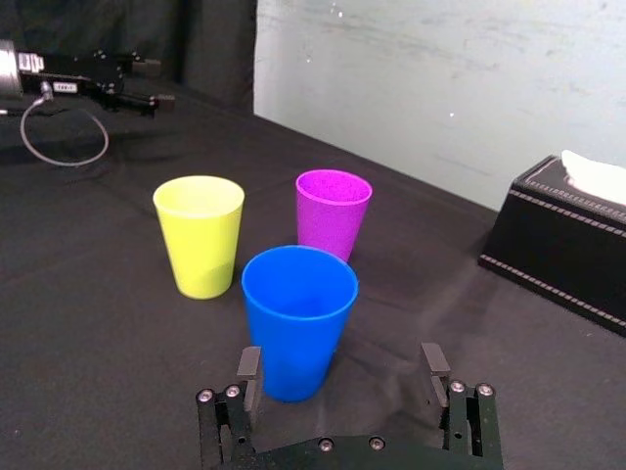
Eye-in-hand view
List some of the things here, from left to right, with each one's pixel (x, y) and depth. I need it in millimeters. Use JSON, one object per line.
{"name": "yellow cup", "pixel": [200, 215], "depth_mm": 254}
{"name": "blue cup", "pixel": [299, 301], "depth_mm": 256}
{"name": "purple cup", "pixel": [332, 204], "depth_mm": 295}
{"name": "black tissue box", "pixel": [561, 243], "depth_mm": 334}

